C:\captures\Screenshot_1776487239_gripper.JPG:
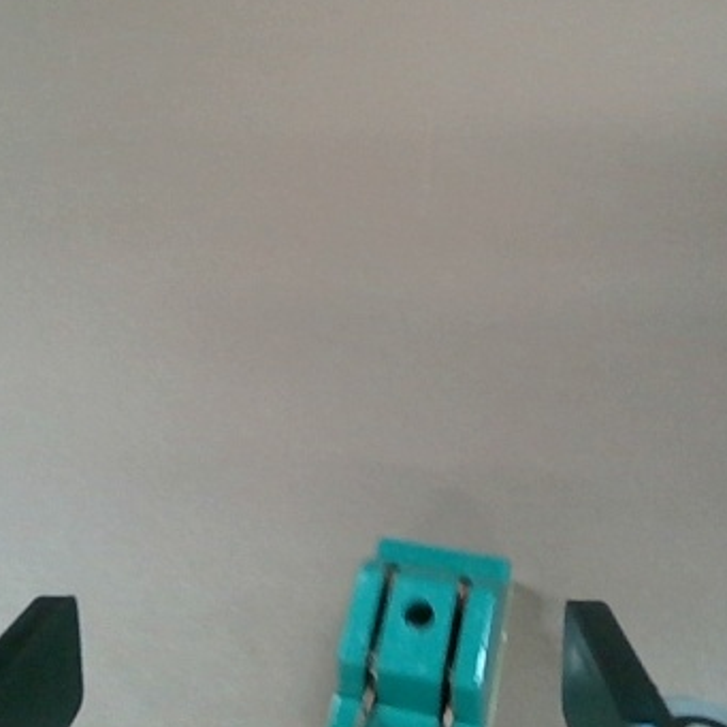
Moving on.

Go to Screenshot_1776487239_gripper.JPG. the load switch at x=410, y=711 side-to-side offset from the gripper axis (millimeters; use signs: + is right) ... +20
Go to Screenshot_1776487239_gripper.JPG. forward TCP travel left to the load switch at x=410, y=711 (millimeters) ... 60
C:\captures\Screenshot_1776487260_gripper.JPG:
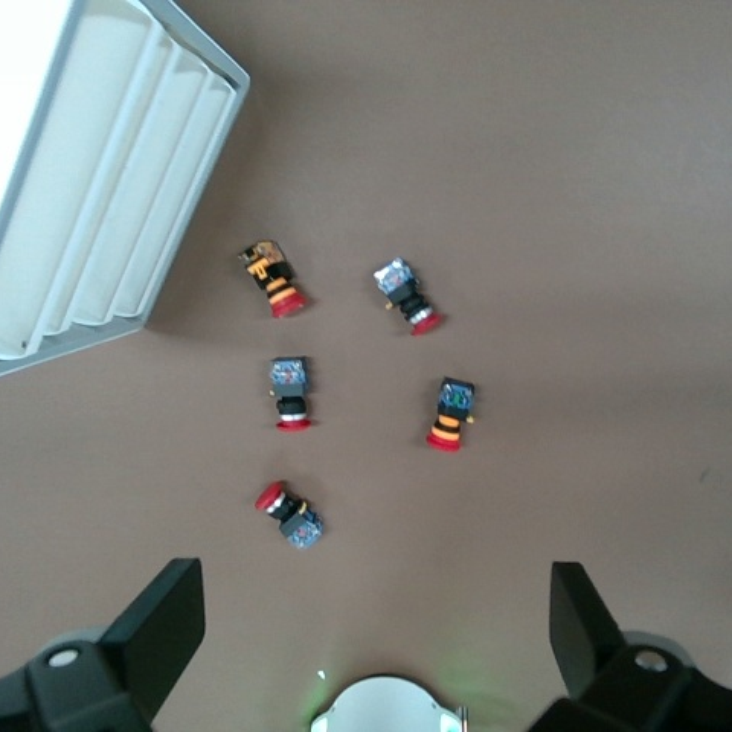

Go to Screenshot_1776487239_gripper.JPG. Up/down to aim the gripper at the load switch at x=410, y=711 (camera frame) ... down
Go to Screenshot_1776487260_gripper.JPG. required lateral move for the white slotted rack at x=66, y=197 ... left
